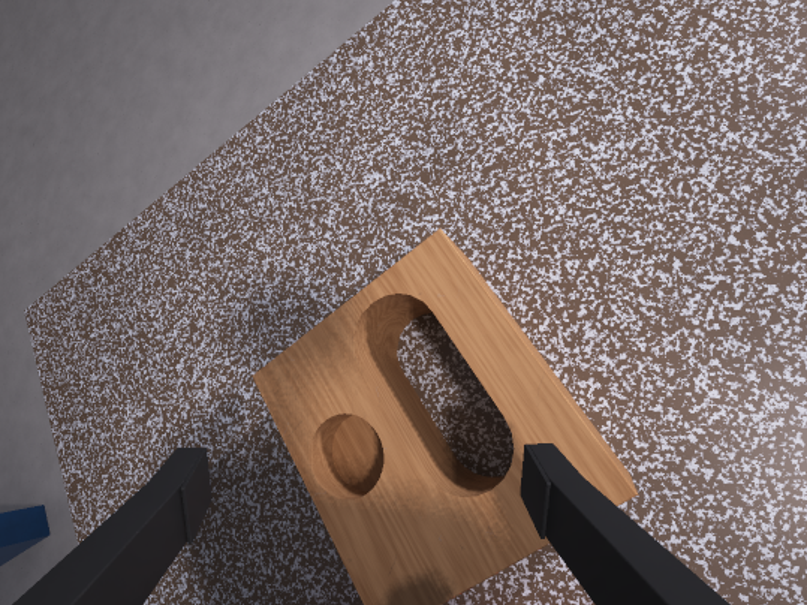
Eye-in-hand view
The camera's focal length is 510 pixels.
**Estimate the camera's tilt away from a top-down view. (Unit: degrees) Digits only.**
23

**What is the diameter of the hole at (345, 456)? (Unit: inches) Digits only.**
1.4

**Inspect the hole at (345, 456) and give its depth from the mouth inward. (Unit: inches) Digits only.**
0.8

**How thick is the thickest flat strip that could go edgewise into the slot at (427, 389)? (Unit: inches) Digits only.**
1.5

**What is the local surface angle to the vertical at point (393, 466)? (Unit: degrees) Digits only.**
90

